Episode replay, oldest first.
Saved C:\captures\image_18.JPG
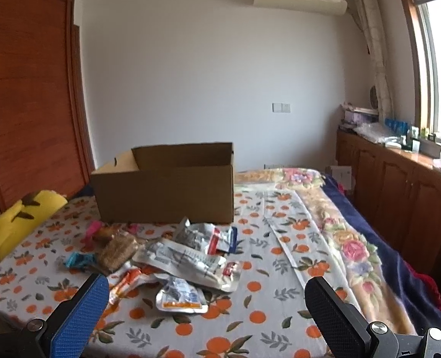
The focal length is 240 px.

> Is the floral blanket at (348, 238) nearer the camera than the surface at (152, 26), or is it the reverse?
The floral blanket at (348, 238)
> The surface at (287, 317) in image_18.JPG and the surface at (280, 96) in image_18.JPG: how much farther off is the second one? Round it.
6 feet
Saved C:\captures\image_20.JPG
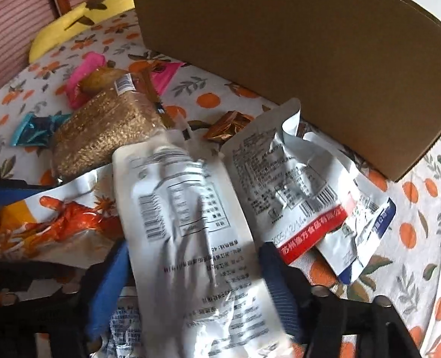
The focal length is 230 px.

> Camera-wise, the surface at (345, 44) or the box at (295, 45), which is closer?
The surface at (345, 44)
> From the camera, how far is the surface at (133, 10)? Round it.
1 foot
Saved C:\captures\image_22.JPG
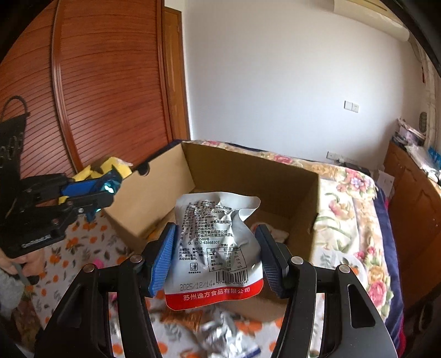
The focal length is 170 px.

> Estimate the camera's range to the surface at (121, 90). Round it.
2 feet
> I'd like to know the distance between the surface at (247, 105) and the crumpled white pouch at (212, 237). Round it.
6 feet
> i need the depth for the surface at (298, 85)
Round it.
4 feet
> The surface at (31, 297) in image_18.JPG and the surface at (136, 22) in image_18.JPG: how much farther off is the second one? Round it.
5 feet
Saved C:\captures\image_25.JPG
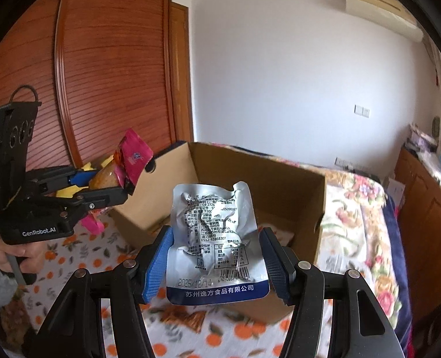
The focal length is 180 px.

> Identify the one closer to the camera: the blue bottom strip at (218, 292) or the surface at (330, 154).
The blue bottom strip at (218, 292)
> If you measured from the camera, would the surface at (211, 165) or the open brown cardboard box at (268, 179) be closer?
The open brown cardboard box at (268, 179)
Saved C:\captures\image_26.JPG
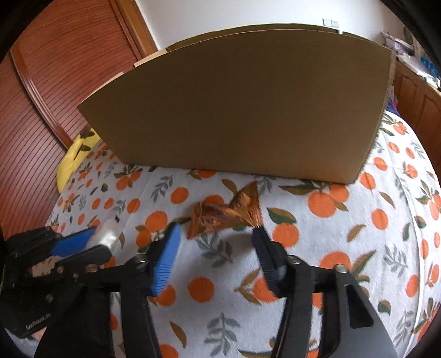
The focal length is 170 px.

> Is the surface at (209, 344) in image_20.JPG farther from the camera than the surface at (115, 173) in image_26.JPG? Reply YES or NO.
NO
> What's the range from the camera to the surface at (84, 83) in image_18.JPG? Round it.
7 feet
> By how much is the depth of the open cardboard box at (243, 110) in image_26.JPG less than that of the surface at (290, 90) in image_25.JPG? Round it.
5 feet
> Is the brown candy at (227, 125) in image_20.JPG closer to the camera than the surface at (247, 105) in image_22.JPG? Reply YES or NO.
YES
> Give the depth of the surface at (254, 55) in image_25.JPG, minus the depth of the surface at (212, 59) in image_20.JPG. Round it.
4 feet
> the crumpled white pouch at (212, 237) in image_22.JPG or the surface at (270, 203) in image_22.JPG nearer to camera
The crumpled white pouch at (212, 237) in image_22.JPG
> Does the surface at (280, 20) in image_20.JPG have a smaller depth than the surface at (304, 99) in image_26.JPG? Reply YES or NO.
NO
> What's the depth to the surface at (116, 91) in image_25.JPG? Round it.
2 feet
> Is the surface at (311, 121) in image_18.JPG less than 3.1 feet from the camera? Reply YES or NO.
NO
